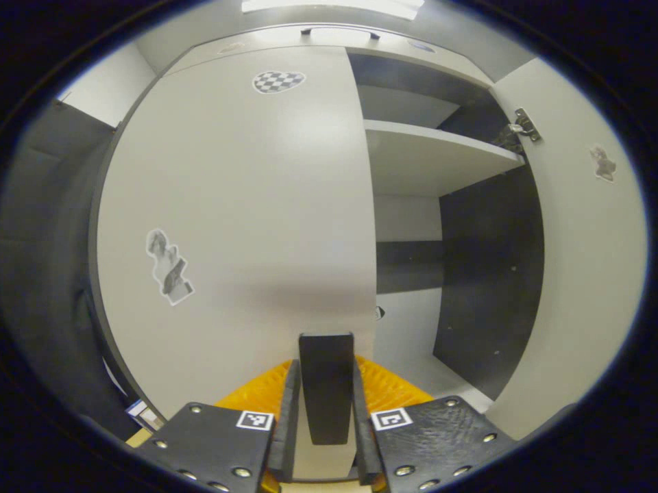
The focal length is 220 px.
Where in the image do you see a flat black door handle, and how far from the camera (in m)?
[326, 386], 0.107 m

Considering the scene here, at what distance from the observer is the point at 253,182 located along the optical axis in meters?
0.14

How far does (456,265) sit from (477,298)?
0.363ft

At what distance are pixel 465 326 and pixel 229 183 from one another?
527 millimetres

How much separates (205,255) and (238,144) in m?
0.10

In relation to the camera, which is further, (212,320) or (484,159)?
(484,159)

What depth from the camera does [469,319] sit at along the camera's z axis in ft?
1.26

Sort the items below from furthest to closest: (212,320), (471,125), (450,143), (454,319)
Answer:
(454,319) > (471,125) > (450,143) > (212,320)

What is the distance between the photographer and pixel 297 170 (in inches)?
5.83

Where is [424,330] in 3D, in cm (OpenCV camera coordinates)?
(26.6, 26.1, 52.3)

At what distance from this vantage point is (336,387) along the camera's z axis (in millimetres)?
107

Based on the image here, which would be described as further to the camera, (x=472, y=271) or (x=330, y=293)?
(x=472, y=271)

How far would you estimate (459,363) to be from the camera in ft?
1.25

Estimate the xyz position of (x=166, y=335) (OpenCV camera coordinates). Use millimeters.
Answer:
(-139, 88, 135)

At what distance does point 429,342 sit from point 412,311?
0.14 meters

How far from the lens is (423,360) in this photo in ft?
1.59

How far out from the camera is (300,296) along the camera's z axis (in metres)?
0.14

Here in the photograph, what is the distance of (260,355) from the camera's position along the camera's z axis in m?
0.14
